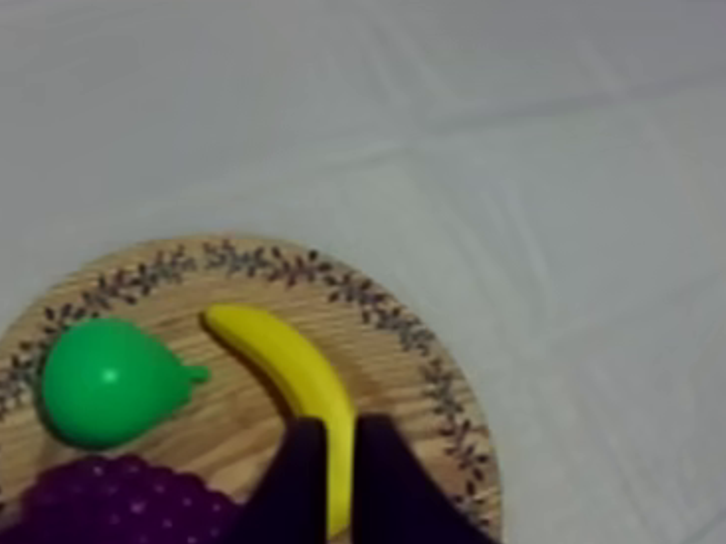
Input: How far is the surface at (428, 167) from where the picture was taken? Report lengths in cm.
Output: That's 56.3 centimeters.
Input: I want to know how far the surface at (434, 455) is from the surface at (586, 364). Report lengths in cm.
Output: Close to 14.5 centimeters.
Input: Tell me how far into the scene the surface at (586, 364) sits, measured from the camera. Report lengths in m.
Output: Its depth is about 0.535 meters.
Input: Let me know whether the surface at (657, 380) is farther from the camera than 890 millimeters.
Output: no
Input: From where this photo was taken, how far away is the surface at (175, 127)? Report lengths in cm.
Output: Estimated at 50.5 centimeters.
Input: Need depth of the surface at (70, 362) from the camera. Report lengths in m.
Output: About 0.367 meters.
